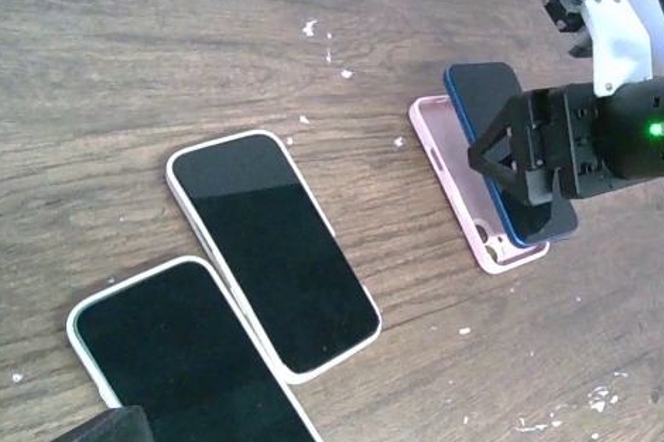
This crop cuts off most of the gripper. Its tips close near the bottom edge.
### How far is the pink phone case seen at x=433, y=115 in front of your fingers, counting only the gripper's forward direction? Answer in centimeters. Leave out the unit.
39

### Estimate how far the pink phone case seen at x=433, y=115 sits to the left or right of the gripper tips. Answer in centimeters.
2 to the right

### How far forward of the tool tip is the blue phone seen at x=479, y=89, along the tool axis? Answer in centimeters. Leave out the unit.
36

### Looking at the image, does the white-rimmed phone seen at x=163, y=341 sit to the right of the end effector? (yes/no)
No

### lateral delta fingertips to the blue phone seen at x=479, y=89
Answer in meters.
0.06 to the right

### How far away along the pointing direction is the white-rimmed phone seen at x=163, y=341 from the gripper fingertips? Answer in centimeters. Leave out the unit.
16

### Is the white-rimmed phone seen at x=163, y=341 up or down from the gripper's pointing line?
down

